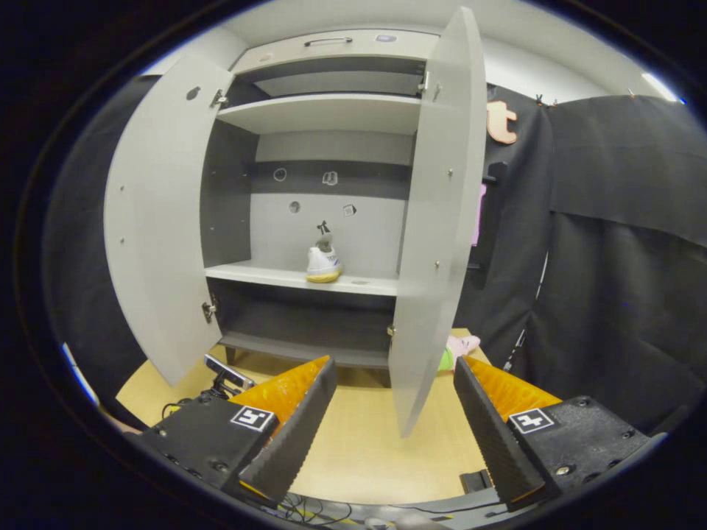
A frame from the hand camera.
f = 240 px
### I'd like to know the distance between the yellow sole near (323,278) and the spot at pixel (388,178).
Roughly 40.1 centimeters.

### Let me know the depth of the yellow sole near (323,278).
The depth is 47.5 centimeters.

### Camera-to-spot at pixel (388,178) range?
65.3 centimeters, roughly.

